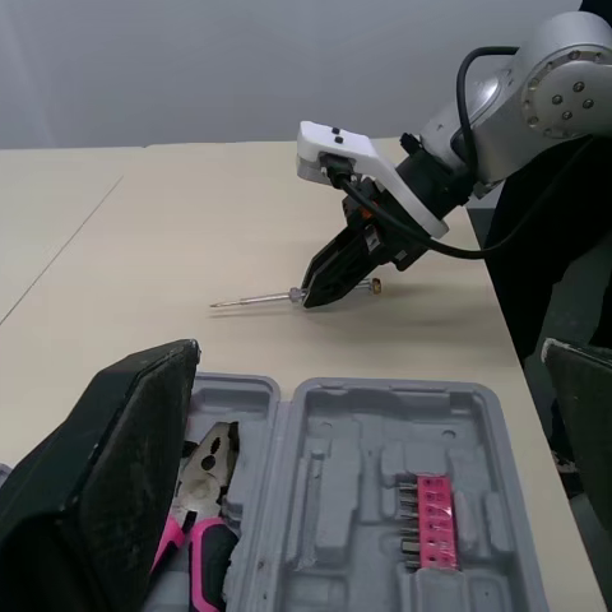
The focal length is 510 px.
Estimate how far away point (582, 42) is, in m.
0.254
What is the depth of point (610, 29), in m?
0.266
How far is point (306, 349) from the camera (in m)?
0.348
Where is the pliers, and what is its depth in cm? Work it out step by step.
Position in the image: (204, 478)
Edge pixels: (190, 576), (219, 422)
Apparent size = √((219 - 190)² + (576 - 422)²) = 157 px
Actual size ≈ 8.0 cm
Depth = focal length · actual size / apparent size = 510 · 8.0 / 157 = 26.0 cm
